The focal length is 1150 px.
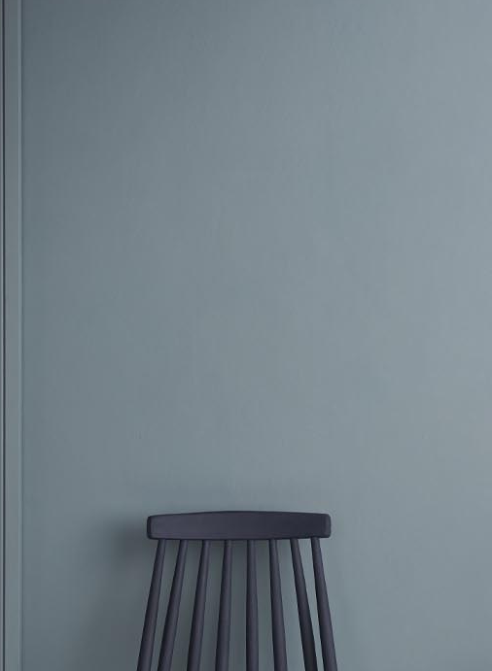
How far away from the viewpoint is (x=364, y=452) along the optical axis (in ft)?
7.62

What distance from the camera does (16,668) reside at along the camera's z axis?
2.25 m

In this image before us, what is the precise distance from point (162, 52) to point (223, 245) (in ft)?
1.36

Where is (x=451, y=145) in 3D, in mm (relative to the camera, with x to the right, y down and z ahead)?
(420, -386, 2381)

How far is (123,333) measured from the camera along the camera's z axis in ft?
7.71

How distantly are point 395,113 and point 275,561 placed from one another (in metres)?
0.94

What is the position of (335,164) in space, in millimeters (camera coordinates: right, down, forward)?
(184, -347, 2380)

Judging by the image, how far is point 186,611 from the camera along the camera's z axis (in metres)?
2.29

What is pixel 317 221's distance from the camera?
2368mm

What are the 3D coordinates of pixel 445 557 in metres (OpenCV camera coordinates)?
(0.41, 0.45, 2.29)

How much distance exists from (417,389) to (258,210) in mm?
490

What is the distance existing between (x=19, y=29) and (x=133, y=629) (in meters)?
1.24

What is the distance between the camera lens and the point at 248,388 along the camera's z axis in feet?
7.67

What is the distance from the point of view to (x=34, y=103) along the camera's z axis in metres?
2.40

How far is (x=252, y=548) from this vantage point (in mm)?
2232

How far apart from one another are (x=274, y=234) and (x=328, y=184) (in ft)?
0.49

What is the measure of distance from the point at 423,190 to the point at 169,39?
1.98ft

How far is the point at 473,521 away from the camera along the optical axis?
90.7 inches
